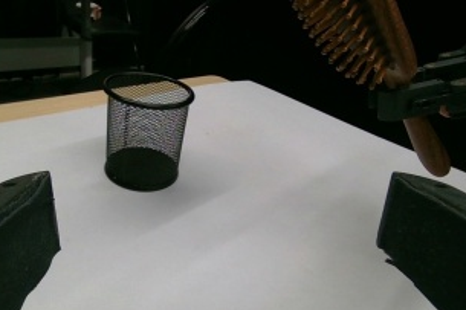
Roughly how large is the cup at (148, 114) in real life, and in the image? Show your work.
Physical size ≈ 12.8 cm
Endpoints: (148, 74), (148, 190)
Size in the image = 190 - 74 = 116 px
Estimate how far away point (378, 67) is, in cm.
20.2
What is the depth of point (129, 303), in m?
0.24
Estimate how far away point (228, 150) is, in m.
0.46
